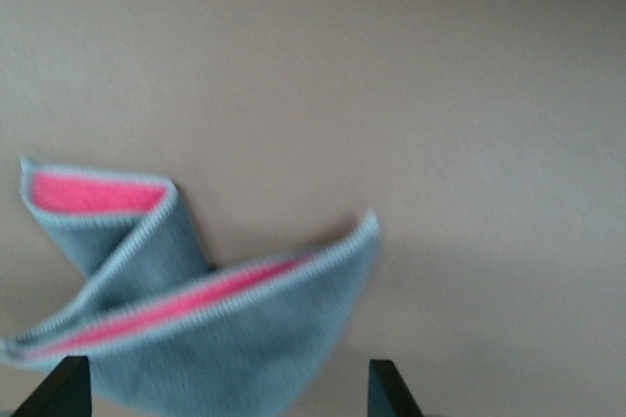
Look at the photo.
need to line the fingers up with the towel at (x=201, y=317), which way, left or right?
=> Left
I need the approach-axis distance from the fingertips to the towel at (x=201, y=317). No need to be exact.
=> 8cm
